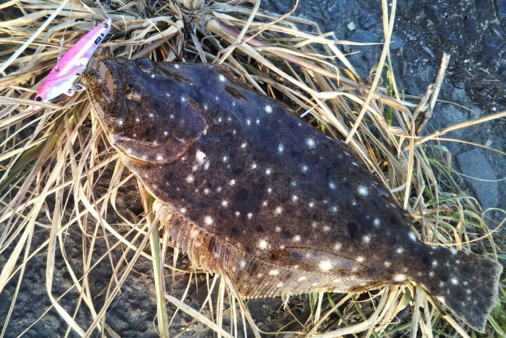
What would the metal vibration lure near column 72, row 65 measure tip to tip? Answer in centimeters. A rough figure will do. 9
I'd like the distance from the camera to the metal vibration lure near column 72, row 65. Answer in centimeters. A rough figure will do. 37
